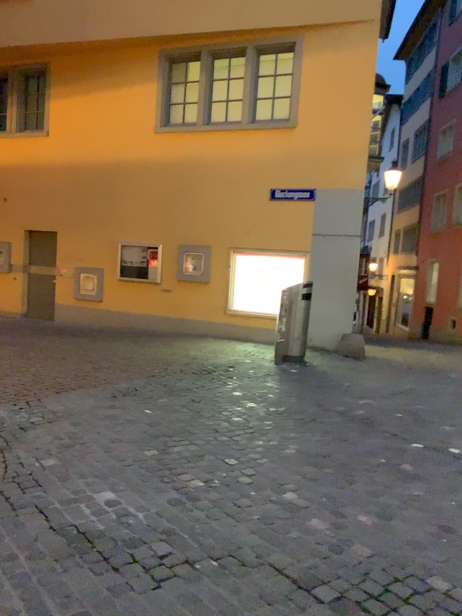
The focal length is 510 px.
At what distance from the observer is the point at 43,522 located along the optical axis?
2611 mm

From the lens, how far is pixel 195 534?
2586 millimetres

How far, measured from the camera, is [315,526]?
8.95 feet

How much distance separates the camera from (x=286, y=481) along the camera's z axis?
3307 millimetres

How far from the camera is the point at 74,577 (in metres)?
2.18

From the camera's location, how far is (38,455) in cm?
349

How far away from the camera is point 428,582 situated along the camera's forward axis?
7.54ft

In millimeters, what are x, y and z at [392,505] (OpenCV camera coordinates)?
(968, 1218, 3039)

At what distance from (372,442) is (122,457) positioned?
2018 millimetres

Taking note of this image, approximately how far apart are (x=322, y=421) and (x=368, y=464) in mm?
1026

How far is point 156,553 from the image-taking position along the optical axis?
94.2 inches

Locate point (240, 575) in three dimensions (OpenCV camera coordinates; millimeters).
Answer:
(47, 1222, 2271)

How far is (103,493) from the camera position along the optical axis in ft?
9.77

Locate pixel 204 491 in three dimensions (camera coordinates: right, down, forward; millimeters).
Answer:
(-155, 1152, 3092)
